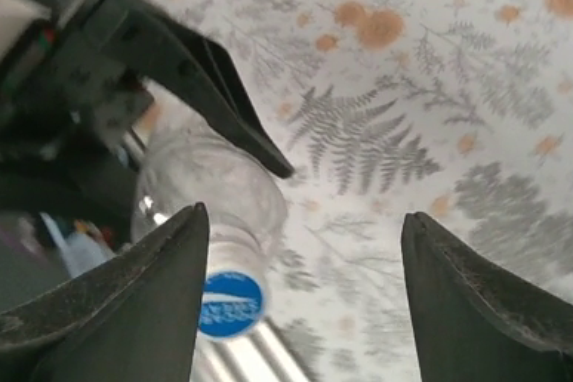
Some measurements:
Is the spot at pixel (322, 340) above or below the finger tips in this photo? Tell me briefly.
In the photo, the spot at pixel (322, 340) is below the finger tips.

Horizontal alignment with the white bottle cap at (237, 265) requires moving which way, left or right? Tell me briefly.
Looks like left.

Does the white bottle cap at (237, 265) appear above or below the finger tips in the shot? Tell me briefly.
The white bottle cap at (237, 265) appears below the finger tips in the shot.

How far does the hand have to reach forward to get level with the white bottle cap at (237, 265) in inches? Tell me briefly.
That'd be 0.4 inches.

